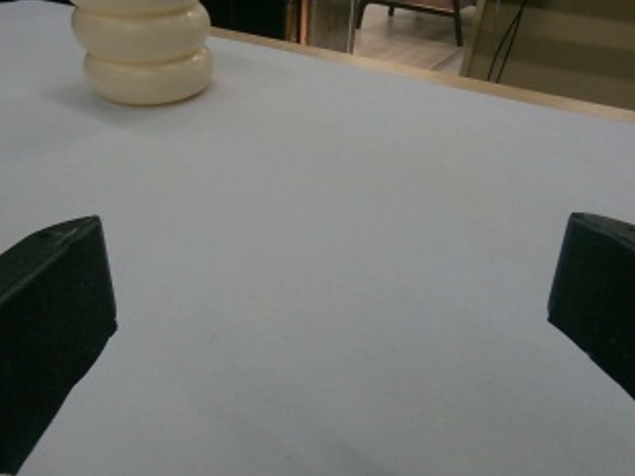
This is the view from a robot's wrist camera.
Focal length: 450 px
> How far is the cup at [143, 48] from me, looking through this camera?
Approximately 31.1cm.
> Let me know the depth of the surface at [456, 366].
Approximately 16.4cm.
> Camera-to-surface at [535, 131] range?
Approximately 33.3cm.
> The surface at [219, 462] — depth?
Approximately 13.2cm.
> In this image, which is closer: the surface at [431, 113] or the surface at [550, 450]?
The surface at [550, 450].
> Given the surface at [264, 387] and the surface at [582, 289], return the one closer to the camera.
The surface at [582, 289].
